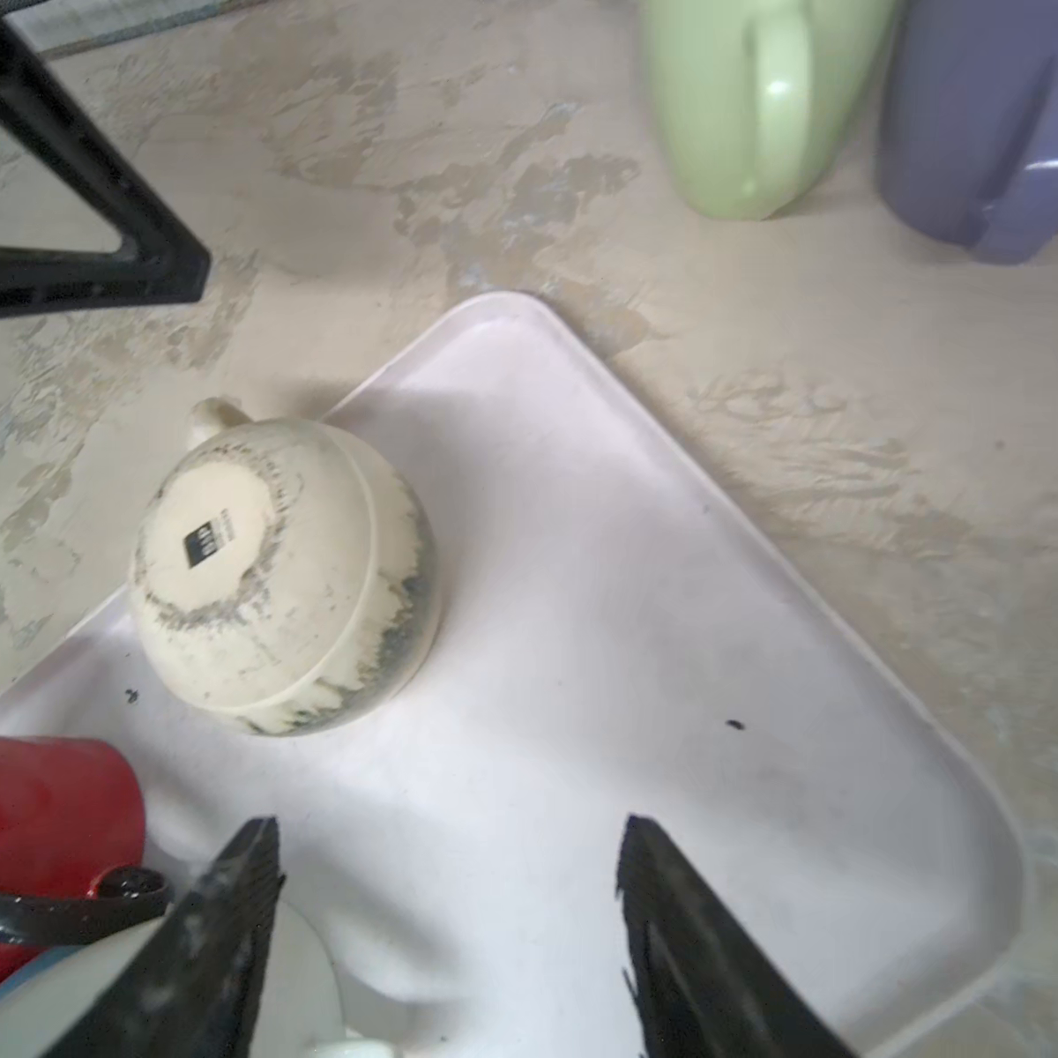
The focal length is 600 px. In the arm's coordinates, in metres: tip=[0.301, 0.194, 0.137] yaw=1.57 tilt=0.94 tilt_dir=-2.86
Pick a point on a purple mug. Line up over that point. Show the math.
Purple mug: pixel (1038, 100)
Going straight down, the gripper lands at: (574, 829)
Gap right in the picture: about 0.153 m
Gap up in the picture: about 0.170 m
Picture right, in the arm's axes = (cos(yaw), sin(yaw)) = (cos(1.57), sin(1.57)) = (0.001, 1.000)
Picture up, in the arm's axes = (-sin(yaw), cos(yaw)) = (-1.000, 0.001)
Move = gap right * picture right + gap up * picture up = 0.153 * (0.001, 1.000) + 0.170 * (-1.000, 0.001) = (-0.170, 0.153) m
Target = tip + move = (0.301, 0.194) + (-0.170, 0.153) = (0.131, 0.347) m
Length of the move = sqrt((-0.170)^2 + 0.153^2) = 0.229 m
Lined up to begin with (within 0.02 m)? 0.229 >= 0.02, so no
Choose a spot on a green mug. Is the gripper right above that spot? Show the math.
Green mug: pixel (756, 68)
Going straight down, the gripper lands at: (574, 829)
Gap right in the picture: about 0.084 m
Gap up in the picture: about 0.184 m
Picture right, in the arm's axes = (cos(yaw), sin(yaw)) = (cos(1.57), sin(1.57)) = (0.001, 1.000)
Picture up, in the arm's axes = (-sin(yaw), cos(yaw)) = (-1.000, 0.001)
Move = gap right * picture right + gap up * picture up = 0.084 * (0.001, 1.000) + 0.184 * (-1.000, 0.001) = (-0.184, 0.084) m
Target = tip + move = (0.301, 0.194) + (-0.184, 0.084) = (0.117, 0.278) m
Length of the move = sqrt((-0.184)^2 + 0.084^2) = 0.202 m
Lined up (within 0.02 m)? 0.202 >= 0.02, so no
